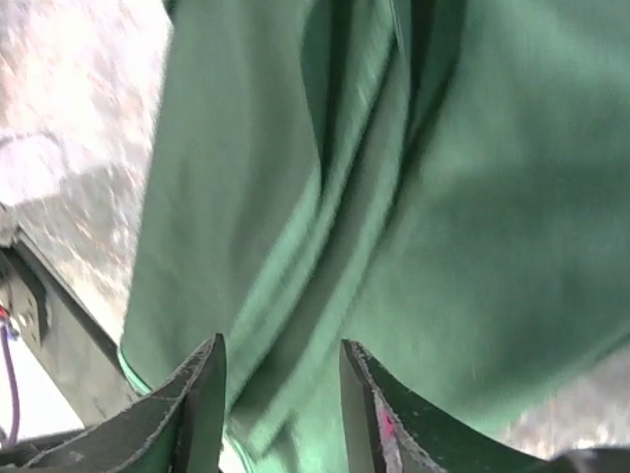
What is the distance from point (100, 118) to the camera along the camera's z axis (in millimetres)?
256

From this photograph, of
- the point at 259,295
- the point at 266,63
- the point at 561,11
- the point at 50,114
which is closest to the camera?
the point at 561,11

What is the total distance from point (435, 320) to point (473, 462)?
0.299 ft

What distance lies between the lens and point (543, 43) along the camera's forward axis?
0.117 metres

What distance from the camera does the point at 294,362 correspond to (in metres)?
0.199

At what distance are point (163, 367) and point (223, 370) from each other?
0.431 feet

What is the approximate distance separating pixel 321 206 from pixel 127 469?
11.4 centimetres

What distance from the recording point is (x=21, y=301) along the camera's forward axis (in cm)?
41.0

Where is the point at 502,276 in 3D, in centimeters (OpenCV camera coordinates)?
(4.7, 1.0, 13.9)

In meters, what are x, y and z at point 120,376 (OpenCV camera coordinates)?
(-0.128, 0.092, 0.345)

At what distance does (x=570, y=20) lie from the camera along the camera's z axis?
0.113m

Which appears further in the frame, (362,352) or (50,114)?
(50,114)

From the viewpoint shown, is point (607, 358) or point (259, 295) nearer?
point (607, 358)

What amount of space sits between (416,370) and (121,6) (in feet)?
0.581

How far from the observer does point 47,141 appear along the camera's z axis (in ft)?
1.002

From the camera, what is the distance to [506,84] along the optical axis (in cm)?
12.4

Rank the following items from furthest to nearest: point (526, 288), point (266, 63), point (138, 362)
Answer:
point (138, 362) → point (266, 63) → point (526, 288)

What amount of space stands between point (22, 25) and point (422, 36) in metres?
0.238

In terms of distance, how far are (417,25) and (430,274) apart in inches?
2.54

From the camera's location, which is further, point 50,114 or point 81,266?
point 81,266

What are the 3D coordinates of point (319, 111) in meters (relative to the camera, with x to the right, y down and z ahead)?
(0.001, -0.034, 0.155)

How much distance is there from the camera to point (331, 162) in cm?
16.1

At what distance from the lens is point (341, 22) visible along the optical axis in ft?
0.480
